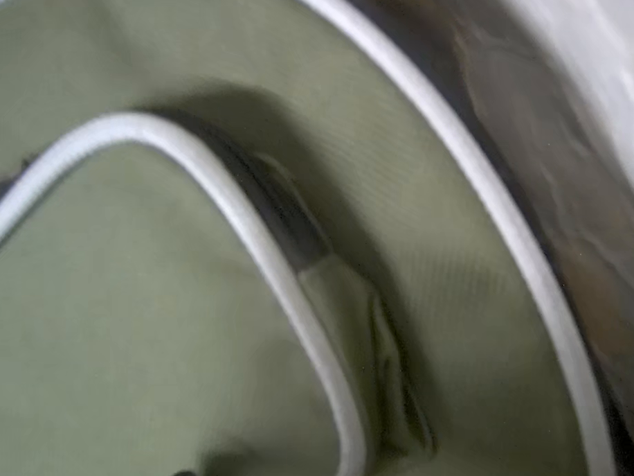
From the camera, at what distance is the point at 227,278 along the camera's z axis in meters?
0.10

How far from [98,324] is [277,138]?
0.06m

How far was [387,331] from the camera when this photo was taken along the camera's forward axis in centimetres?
9.0

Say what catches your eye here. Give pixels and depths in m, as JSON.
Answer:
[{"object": "green cover", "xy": [139, 334], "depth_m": 0.111}]

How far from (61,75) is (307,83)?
5.5cm

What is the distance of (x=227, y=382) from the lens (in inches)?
4.02

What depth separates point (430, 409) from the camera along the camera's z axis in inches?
3.47

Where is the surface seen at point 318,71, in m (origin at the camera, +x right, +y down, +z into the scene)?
(0.001, -0.029, 0.091)

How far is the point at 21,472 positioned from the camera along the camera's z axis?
0.13 meters

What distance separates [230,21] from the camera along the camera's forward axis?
97 mm

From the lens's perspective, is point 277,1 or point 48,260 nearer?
point 277,1

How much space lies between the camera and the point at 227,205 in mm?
93

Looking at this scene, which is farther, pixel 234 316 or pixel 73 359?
pixel 73 359

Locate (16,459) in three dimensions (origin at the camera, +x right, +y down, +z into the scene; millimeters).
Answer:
(-69, 49, 133)

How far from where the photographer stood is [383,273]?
0.09 metres

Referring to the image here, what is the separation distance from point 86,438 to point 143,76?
7.6 centimetres

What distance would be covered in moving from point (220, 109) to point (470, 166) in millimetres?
51
